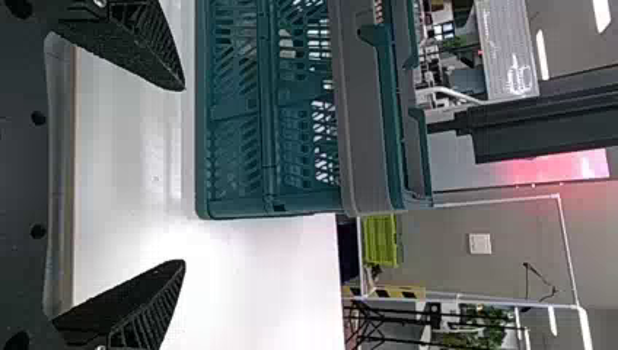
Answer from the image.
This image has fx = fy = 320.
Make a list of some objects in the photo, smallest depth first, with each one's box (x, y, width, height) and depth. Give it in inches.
1. teal plastic crate: [195, 0, 146, 219]; 13.9 in
2. black metal stand: [429, 70, 189, 93]; 51.0 in
3. lime green crate: [363, 216, 38, 51]; 78.7 in
4. green potted plant: [440, 36, 25, 15]; 305.9 in

